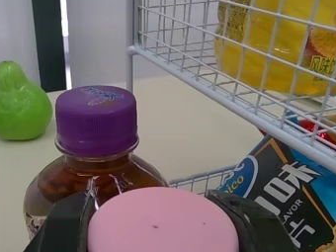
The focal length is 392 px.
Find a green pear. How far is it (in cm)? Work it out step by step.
Location: (19, 103)
Edges: (19, 66), (19, 140)
Span in pixels = 140 - 66 = 74 px
Real span ≈ 8.2 cm
Depth = focal length · real span / span in pixels = 392 · 8.2 / 74 = 43.4 cm
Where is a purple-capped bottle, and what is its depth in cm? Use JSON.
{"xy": [97, 121], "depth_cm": 13.0}
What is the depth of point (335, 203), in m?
0.166
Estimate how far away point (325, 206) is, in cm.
16.8
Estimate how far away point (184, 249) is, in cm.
7.4
